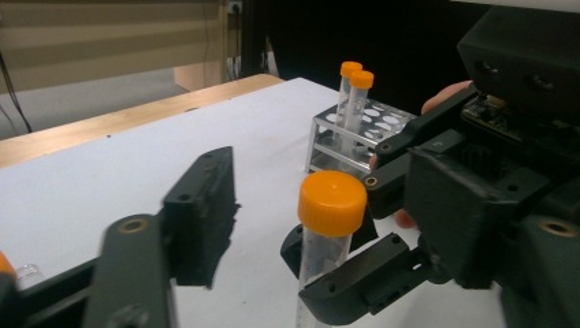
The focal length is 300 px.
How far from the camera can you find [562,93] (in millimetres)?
98

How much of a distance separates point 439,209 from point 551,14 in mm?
75

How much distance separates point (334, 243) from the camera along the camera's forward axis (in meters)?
0.094

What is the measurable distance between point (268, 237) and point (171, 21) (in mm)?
1558

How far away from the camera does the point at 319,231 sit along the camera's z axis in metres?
0.091

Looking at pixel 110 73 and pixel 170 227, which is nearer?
pixel 170 227

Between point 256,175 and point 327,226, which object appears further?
point 256,175

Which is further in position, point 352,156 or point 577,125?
point 352,156

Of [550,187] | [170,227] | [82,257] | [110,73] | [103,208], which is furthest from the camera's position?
[110,73]

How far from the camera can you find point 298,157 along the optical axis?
0.382 m

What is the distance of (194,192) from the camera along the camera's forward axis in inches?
2.90

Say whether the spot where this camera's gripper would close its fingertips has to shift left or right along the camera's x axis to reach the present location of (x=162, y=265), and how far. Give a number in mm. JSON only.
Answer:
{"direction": "left", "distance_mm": 34}

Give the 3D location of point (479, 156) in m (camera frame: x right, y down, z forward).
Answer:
(0.081, -0.003, 0.126)

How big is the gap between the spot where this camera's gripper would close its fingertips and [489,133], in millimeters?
74

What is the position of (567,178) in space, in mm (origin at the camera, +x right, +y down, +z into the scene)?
(93, 5, 99)

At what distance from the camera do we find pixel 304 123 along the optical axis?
1.520ft

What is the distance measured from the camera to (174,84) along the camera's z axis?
90.30 inches

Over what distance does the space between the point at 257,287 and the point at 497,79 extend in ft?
0.655

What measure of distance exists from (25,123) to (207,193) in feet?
5.402

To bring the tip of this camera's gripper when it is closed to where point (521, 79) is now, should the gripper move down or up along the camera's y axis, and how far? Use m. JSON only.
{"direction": "up", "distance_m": 0.033}

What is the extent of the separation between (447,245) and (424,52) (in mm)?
1092

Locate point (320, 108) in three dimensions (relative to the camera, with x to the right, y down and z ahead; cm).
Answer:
(5.4, -9.7, 52.0)

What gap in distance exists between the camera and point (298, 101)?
0.531 meters

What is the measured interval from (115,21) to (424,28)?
1.289 m

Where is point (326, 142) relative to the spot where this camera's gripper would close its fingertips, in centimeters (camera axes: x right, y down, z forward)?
(3.1, -2.6, 22.1)

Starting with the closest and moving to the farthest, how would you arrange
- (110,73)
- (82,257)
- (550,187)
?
(550,187)
(82,257)
(110,73)

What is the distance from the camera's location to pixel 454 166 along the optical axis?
78 mm
